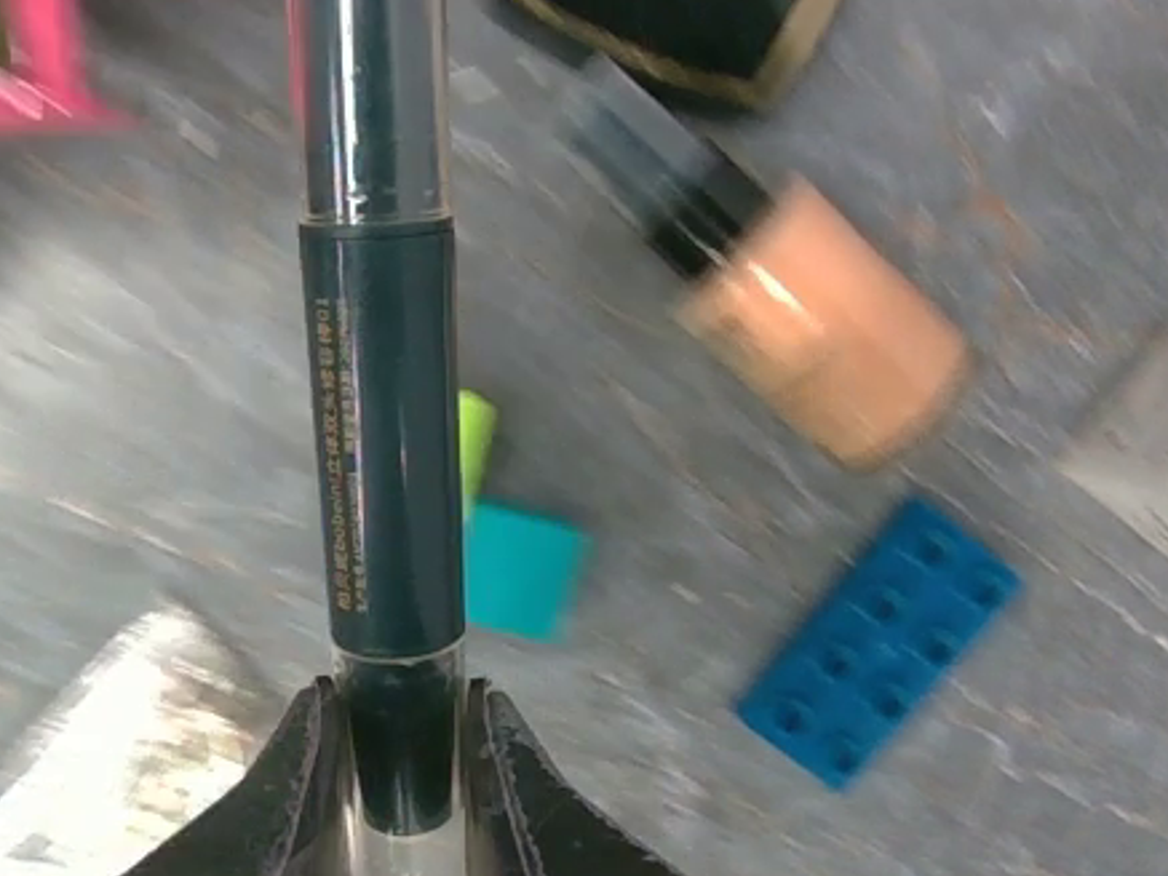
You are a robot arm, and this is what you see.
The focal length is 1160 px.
With respect to the blue brick at pixel [926, 586], is the teal block at pixel [525, 551] on the right or the left as seen in the photo?
a. left
b. right
a
Hey, can you tell me if the blue brick at pixel [926, 586] is wider than 8 cm?
a. No
b. Yes
a
